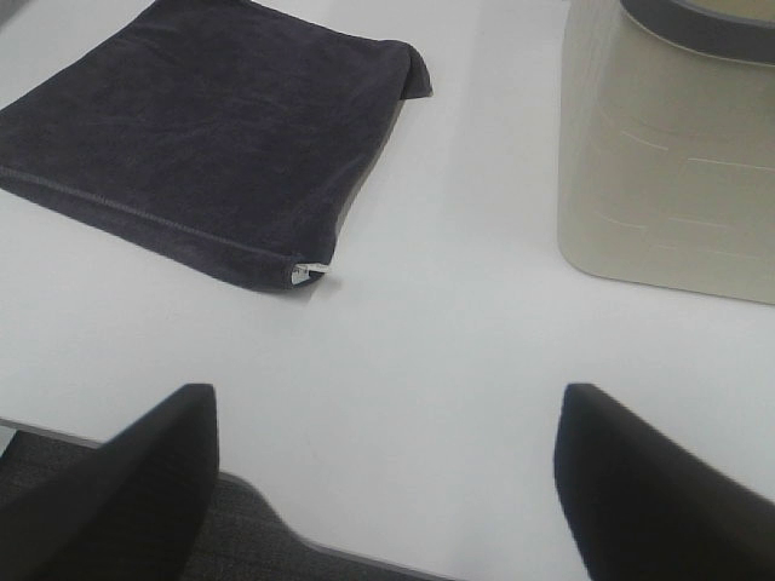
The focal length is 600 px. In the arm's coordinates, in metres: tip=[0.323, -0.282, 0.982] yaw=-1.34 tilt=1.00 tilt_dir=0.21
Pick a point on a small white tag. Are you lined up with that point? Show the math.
Small white tag: pixel (308, 271)
Going straight down, the gripper lands: below the image
Error right in the image ≈ -0.039 m
Error up in the image ≈ 0.204 m
Image right, in the arm's axes = (cos(yaw), sin(yaw)) = (cos(-1.34), sin(-1.34)) = (0.229, -0.973)
Image up, in the arm's axes = (-sin(yaw), cos(yaw)) = (0.973, 0.229)
Move = error right · image right + error up · image up = -0.039 · (0.229, -0.973) + 0.204 · (0.973, 0.229) = (0.190, 0.085) m
New position = tip + move = (0.323, -0.282) + (0.190, 0.085) = (0.513, -0.197) m
Distance to move = √(0.190² + 0.085²) = 0.208 m
Lined up (within 0.02 m)? 0.208 ≥ 0.02, so no
